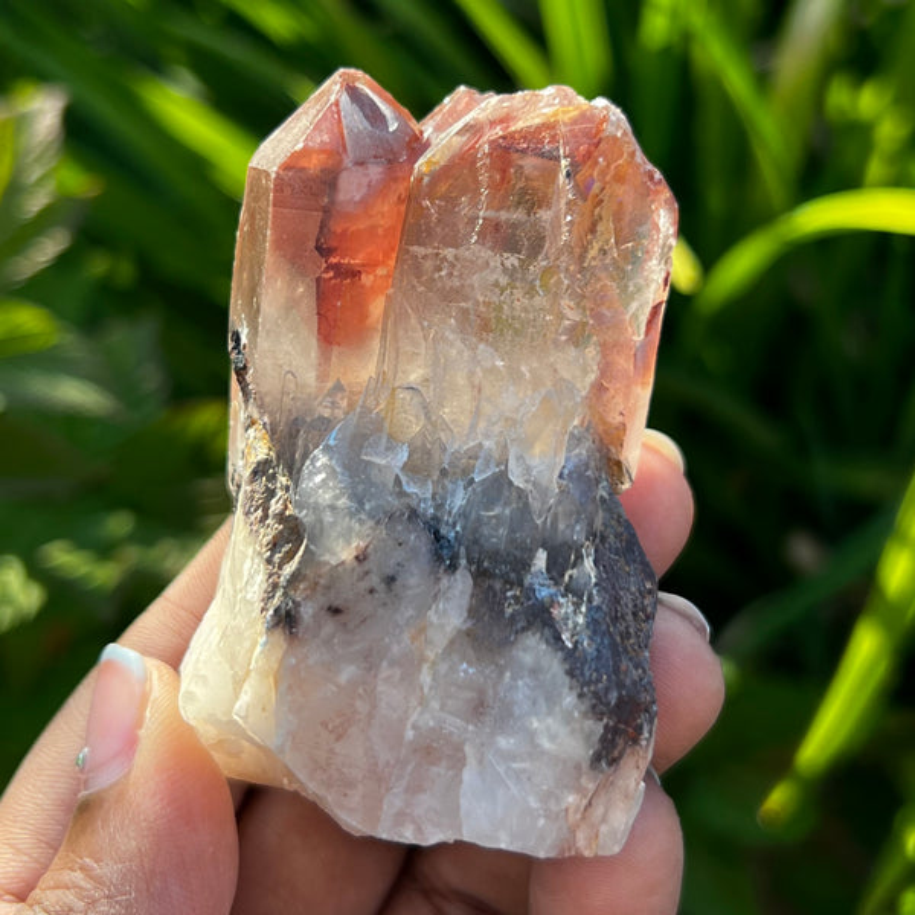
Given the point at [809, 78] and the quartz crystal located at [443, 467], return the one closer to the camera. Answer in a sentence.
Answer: Checking the point at [809, 78] against the quartz crystal located at [443, 467], the one with less depth is the quartz crystal located at [443, 467].
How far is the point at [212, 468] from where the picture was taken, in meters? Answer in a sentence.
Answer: The distance from the camera to the point at [212, 468] is 0.26 meters.
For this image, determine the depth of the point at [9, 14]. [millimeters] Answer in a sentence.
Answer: From where the picture was taken, the point at [9, 14] is about 265 millimeters away.
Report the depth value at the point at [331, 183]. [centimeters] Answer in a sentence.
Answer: The z-distance from the camera to the point at [331, 183] is 18 centimeters.
